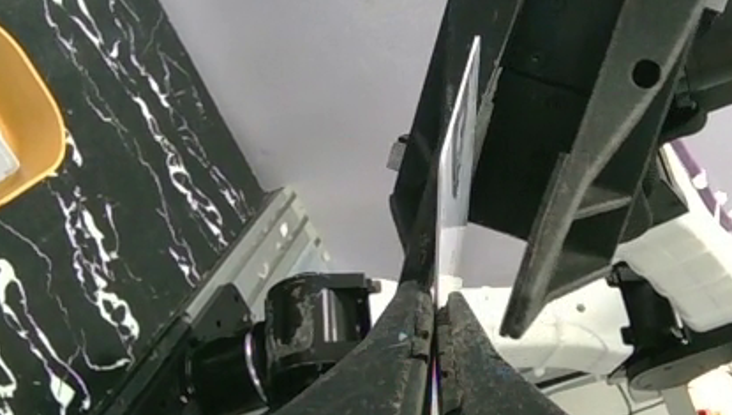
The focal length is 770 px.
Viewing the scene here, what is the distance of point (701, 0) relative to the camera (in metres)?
0.199

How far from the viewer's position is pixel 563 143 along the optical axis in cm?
23.0

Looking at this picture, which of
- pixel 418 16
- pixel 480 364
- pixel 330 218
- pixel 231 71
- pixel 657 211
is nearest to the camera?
pixel 480 364

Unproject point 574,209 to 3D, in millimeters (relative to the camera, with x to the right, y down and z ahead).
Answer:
(51, 0, 183)

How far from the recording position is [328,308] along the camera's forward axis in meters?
0.521

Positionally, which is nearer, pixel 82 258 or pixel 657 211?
pixel 657 211

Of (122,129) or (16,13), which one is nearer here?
(16,13)

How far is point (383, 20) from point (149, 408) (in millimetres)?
405

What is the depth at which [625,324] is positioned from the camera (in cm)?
54.2

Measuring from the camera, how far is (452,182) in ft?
0.616

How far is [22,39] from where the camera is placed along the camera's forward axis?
1.778 ft

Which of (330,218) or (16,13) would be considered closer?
(16,13)

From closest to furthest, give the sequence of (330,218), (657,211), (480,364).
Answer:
(480,364)
(657,211)
(330,218)

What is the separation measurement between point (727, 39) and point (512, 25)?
0.119m

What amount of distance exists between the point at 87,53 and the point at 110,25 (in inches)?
2.10

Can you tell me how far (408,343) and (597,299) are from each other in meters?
0.472

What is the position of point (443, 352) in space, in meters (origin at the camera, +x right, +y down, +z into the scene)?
(0.011, 0.020, 0.105)

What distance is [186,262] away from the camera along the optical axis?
0.628 m

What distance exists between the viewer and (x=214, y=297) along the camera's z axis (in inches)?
25.29

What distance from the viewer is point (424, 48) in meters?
0.730

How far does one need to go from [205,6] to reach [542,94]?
23.27 inches

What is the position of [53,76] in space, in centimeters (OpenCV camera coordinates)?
(-21.8, -9.2, 55.9)

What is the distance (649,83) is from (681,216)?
23.1cm
